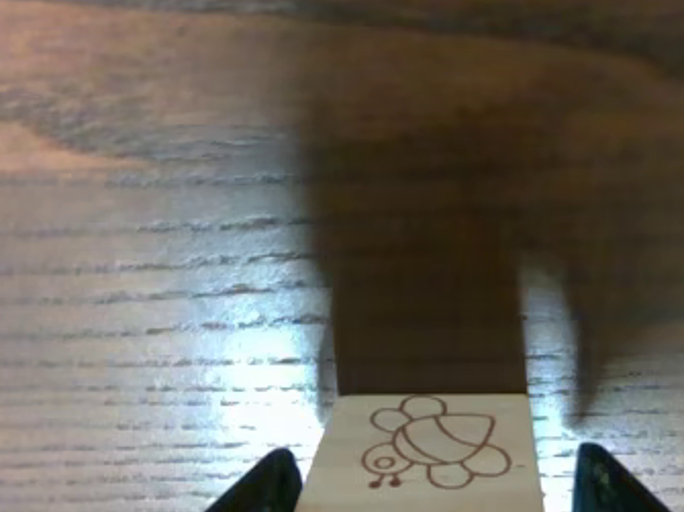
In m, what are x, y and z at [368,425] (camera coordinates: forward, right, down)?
(0.094, 0.004, 0.024)

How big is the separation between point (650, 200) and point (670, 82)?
0.052 ft

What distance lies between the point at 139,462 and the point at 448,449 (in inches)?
2.32

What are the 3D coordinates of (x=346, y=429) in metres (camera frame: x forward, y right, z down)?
(0.093, 0.001, 0.024)

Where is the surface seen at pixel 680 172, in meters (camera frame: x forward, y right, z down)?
(0.085, 0.046, -0.011)

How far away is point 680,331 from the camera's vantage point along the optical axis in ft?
0.304

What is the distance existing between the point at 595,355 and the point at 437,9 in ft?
0.180

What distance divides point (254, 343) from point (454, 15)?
5.7cm

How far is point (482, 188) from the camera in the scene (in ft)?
0.299

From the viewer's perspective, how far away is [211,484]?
11.7 cm

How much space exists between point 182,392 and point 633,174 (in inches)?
3.06

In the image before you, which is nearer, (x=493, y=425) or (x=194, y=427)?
(x=493, y=425)

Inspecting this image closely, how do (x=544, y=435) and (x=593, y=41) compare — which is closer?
(x=593, y=41)

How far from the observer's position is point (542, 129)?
0.087m

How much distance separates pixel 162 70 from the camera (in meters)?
0.094

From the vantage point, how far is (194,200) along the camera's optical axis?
0.100 m

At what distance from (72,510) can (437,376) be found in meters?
0.072

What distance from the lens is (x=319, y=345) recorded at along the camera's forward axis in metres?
0.104

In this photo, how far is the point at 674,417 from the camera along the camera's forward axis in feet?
0.319

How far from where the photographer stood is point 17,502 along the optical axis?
126 mm
